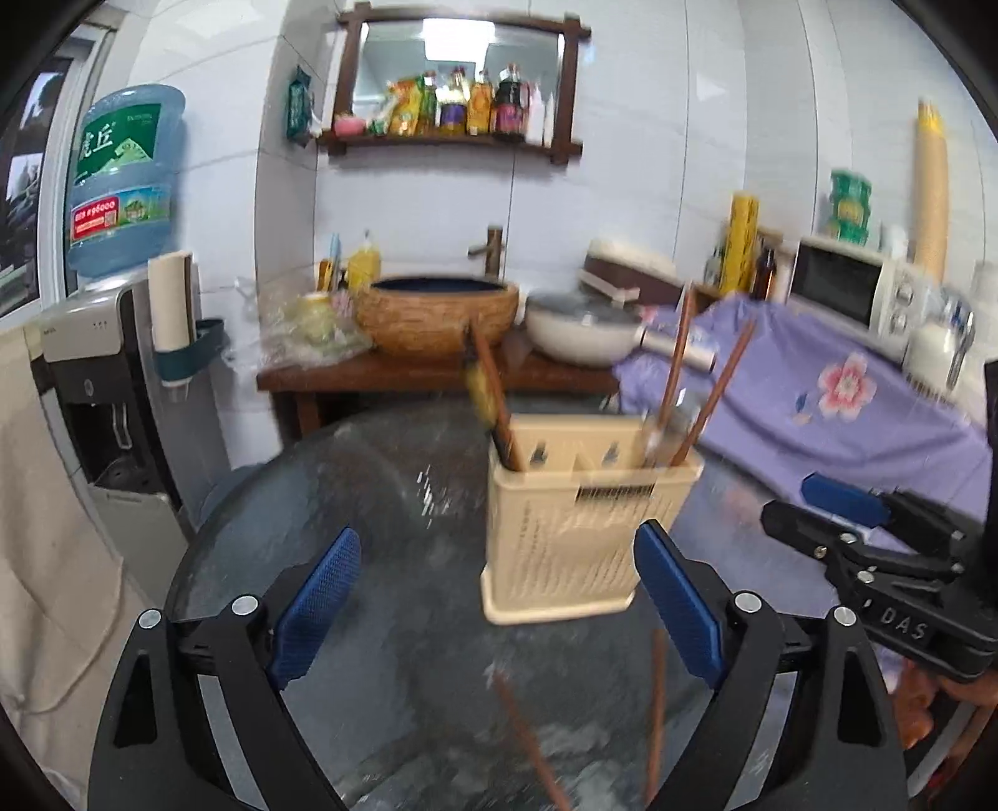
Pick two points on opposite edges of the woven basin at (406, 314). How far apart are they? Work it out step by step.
True size ≈ 35.6 cm
Opposite edges: (355, 316), (514, 316)
Apparent size = 514 − 355 = 159 px
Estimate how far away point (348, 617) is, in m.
0.28
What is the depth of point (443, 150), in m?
0.91
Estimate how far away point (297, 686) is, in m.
0.21
